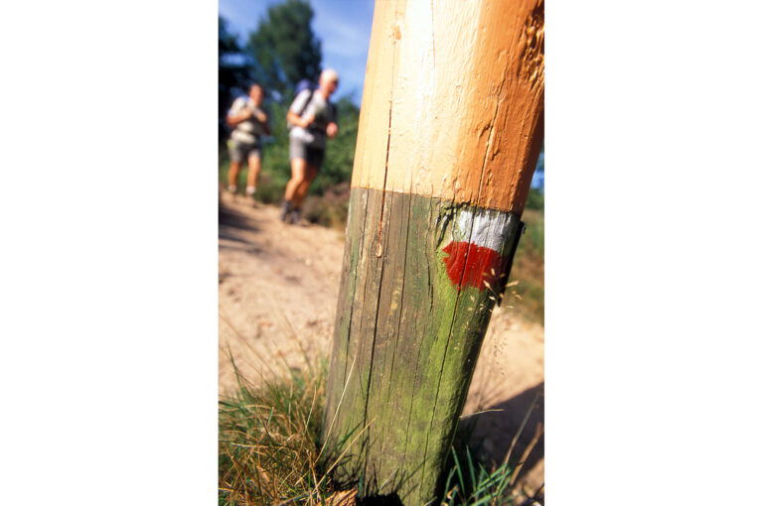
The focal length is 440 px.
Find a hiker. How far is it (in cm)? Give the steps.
Position in the image: (309, 140)
Edge pixels: (289, 221), (327, 68)
Size in the image = √((327 − 289)² + (221 − 68)²) = 158 px
Real size ≈ 170.0 cm
Depth = focal length × real size / size in the image = 440 × 170.0 / 158 = 473.4 cm
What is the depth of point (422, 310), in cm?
137.4
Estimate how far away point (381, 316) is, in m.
1.414
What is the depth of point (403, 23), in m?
1.266
